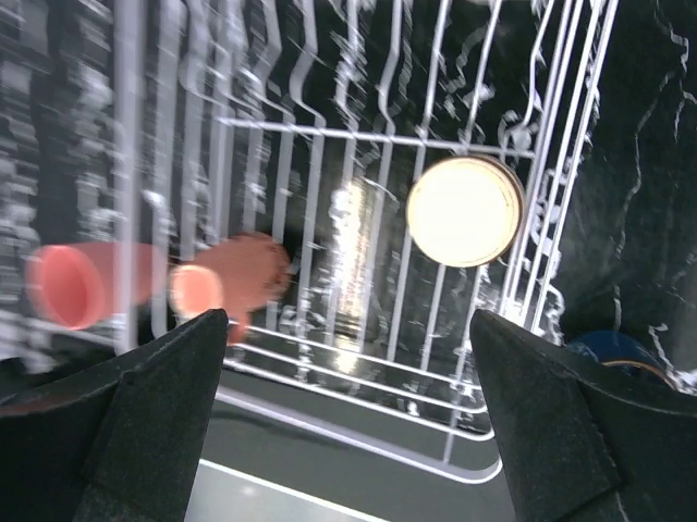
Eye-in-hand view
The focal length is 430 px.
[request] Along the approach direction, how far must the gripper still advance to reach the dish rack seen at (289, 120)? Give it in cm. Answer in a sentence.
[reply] Counting only the direction the gripper points, the dish rack is ahead of the jaw tips by 27.5 centimeters.
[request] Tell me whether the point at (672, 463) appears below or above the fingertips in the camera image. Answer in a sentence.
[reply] The point at (672, 463) appears below the fingertips in the camera image.
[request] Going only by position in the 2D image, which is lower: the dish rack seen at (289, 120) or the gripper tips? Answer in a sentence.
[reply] The gripper tips are lower in the 2D image.
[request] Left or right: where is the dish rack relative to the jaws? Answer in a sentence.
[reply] With respect to the fingers, the dish rack is located on the left.
